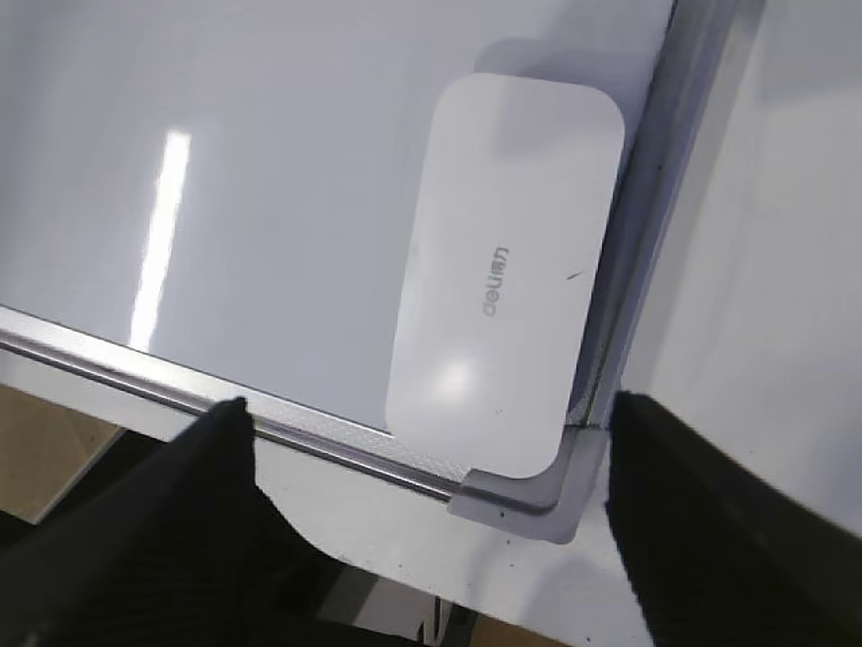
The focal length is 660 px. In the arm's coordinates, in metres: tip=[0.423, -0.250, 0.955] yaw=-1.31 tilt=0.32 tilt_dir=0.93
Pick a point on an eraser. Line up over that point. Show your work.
Eraser: pixel (505, 276)
Going straight down, the gripper lands at: (485, 321)
Error right in the picture: about 0.007 m
Error up in the picture: about 0.016 m
Picture right, in the arm's axes = (cos(yaw), sin(yaw)) = (cos(-1.31), sin(-1.31)) = (0.258, -0.966)
Picture up, in the arm's axes = (-sin(yaw), cos(yaw)) = (0.966, 0.258)
Move = error right * picture right + error up * picture up = 0.007 * (0.258, -0.966) + 0.016 * (0.966, 0.258) = (0.017, -0.003) m
New position = tip + move = (0.423, -0.250) + (0.017, -0.003) = (0.440, -0.253) m
Length of the move = sqrt(0.017^2 + (-0.003)^2) = 0.017 m
Lined up already (within 0.02 m)? 0.017 < 0.02, so yes
